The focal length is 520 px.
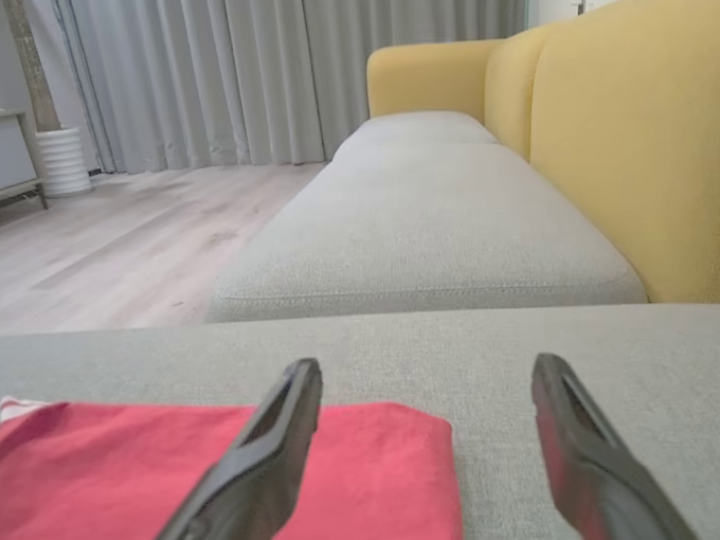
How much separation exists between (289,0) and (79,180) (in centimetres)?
165.4

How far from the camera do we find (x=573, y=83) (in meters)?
1.07

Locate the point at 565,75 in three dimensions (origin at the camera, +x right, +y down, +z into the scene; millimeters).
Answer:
(443, -417, 1129)

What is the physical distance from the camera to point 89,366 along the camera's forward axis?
1.329 feet

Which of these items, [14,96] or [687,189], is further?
[14,96]

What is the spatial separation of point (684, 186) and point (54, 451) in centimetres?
62.3

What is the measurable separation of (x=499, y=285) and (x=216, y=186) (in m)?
2.79

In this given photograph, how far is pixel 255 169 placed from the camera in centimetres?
364.8

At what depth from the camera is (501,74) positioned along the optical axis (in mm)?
2022

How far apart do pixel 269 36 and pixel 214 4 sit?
1.232 feet

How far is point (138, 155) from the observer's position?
153.15 inches

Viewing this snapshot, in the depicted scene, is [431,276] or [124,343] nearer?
[124,343]

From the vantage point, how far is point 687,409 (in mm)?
278

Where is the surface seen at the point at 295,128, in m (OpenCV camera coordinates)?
(-0.417, -0.937, 3.705)

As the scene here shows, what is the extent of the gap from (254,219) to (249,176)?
3.737 feet

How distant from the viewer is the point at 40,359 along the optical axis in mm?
430

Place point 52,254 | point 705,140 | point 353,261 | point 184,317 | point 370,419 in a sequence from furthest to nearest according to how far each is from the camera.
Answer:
point 52,254 → point 184,317 → point 353,261 → point 705,140 → point 370,419

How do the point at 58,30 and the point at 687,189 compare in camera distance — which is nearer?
the point at 687,189

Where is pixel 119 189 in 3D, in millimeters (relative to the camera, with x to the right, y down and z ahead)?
(-1416, -467, 3332)

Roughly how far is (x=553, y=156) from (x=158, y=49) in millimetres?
3195

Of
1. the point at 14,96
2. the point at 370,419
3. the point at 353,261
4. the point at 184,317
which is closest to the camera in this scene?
the point at 370,419

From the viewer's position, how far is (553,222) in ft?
2.43

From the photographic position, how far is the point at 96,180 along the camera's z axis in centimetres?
368.9
